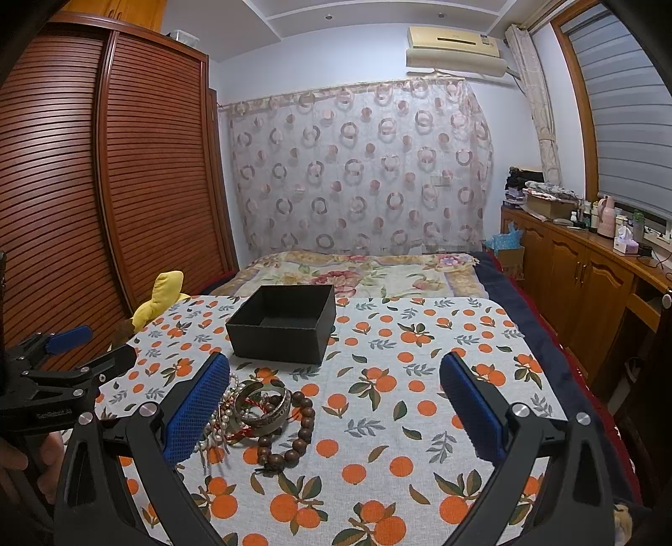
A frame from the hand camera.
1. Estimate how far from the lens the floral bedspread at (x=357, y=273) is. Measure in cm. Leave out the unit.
135.4
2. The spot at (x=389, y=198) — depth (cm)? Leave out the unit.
205.7
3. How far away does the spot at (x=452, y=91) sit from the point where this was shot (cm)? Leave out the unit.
155.0
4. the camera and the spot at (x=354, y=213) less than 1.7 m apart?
no
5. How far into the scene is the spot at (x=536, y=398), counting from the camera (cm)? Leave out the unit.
20.5
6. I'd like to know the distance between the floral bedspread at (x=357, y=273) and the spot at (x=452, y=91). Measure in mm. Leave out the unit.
1789
